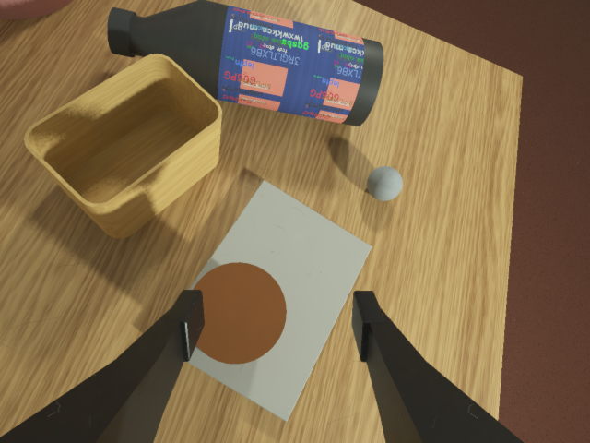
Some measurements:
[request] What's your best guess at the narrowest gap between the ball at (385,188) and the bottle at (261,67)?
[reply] Roughly 37 millimetres
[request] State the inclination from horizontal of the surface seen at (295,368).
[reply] Roughly 0°
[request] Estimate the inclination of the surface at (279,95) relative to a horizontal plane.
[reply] Roughly 78°
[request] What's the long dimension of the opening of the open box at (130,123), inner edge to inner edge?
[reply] Roughly 94 millimetres
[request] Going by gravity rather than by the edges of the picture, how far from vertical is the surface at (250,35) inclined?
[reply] Roughly 76°
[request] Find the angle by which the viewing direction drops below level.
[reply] Roughly 67°
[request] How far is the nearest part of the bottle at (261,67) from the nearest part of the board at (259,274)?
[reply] Roughly 56 millimetres
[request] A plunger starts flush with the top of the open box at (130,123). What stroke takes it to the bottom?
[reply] Roughly 57 millimetres
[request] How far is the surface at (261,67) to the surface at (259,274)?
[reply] Roughly 148 millimetres
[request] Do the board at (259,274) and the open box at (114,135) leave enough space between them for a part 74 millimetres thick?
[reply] No
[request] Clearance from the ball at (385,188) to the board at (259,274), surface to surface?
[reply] Roughly 37 millimetres
